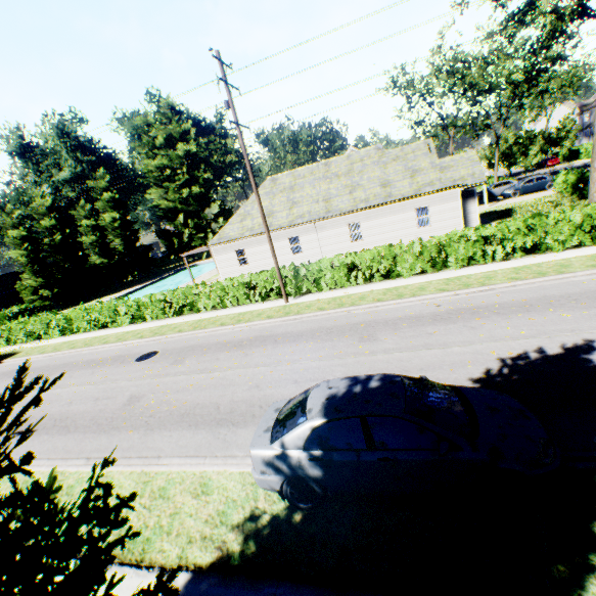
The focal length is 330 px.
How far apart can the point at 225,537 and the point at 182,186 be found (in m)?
55.6

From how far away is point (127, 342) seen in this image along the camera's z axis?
18.5m

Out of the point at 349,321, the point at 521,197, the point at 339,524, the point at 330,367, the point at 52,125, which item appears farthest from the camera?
the point at 52,125

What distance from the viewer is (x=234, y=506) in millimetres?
5974

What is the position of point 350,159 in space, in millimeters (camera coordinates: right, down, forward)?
(4477, -11750, 28108)

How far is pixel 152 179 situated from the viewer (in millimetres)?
54111

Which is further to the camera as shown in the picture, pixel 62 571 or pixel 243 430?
pixel 243 430

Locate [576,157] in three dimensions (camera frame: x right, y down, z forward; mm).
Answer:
(47285, -23747, 55513)

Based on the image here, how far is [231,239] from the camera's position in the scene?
28180mm

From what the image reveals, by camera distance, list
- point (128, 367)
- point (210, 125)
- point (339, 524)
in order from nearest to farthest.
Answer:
point (339, 524) → point (128, 367) → point (210, 125)

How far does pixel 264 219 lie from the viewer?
16.6 metres

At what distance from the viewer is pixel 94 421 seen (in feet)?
35.2

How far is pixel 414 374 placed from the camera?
28.3 ft

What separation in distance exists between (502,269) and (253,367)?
1153cm

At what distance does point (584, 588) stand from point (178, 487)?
21.7 feet

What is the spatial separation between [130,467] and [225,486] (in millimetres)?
2906

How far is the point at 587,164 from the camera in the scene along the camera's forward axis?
46.3 metres

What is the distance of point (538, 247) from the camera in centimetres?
1490

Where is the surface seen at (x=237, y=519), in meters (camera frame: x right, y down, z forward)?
(-1.06, 3.91, 5.69)

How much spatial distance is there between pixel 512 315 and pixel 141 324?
67.6 ft

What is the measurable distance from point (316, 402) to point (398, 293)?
10.1 m

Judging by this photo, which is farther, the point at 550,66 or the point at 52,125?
the point at 52,125

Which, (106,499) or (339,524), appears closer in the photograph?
(106,499)
